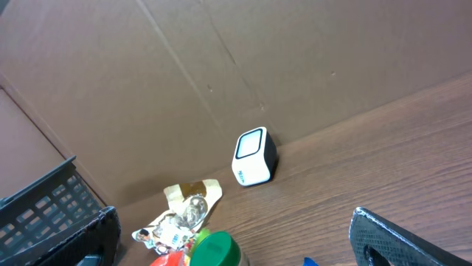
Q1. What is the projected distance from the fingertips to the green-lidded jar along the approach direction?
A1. ~142 millimetres

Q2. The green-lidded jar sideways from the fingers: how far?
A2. left: 20 millimetres

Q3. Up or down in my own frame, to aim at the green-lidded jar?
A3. down

